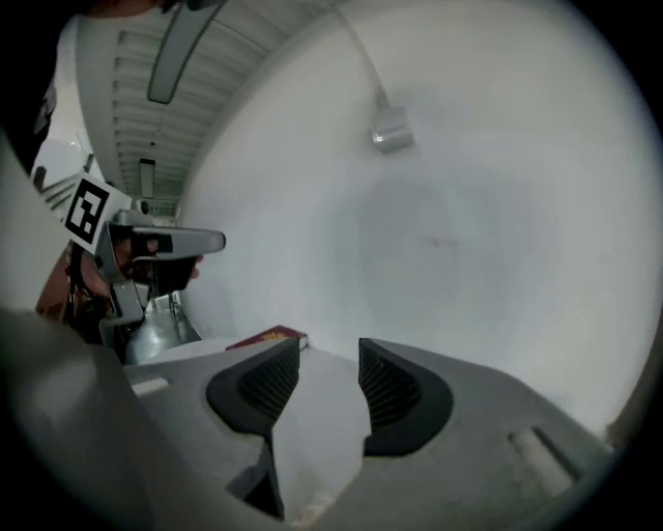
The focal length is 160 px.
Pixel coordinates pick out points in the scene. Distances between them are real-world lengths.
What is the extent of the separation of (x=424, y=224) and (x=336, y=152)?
29.8 centimetres

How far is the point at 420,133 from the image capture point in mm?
259

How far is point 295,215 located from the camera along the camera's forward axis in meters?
0.478

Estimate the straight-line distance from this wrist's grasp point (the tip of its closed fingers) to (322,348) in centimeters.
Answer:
42.3

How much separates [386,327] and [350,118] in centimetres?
55.8

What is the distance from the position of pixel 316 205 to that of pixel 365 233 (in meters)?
0.169

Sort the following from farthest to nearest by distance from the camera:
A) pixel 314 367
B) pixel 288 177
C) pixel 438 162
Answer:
pixel 288 177, pixel 314 367, pixel 438 162

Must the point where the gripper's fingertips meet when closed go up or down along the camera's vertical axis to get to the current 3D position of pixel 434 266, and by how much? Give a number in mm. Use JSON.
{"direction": "up", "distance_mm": 43}

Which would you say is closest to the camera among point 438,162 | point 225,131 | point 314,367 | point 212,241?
point 212,241

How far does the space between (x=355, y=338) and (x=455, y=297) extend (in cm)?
26.6

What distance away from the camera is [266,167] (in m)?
0.546

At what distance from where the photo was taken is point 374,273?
35.7 centimetres

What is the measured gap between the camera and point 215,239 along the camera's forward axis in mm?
160

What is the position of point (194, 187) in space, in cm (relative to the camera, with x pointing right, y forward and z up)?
(-149.2, 131.5, 82.3)

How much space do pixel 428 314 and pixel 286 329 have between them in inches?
18.00

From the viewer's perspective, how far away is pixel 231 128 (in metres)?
0.757

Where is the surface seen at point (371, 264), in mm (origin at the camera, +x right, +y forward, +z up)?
(101, 360, -9)

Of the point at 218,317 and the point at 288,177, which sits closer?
the point at 288,177

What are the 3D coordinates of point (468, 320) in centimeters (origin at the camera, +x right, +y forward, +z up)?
(28.9, 24.6, -12.3)

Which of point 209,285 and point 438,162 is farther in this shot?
point 209,285

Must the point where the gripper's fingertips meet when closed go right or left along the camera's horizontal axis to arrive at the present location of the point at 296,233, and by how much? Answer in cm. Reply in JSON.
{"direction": "left", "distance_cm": 9.4}

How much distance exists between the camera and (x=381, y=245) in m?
0.342

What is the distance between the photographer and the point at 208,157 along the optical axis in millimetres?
1018

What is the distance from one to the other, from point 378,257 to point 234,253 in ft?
2.372

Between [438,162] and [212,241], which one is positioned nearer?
[212,241]

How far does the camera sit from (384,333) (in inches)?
13.78

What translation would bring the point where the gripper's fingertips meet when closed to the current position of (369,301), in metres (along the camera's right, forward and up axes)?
(0.107, 0.262, -0.045)
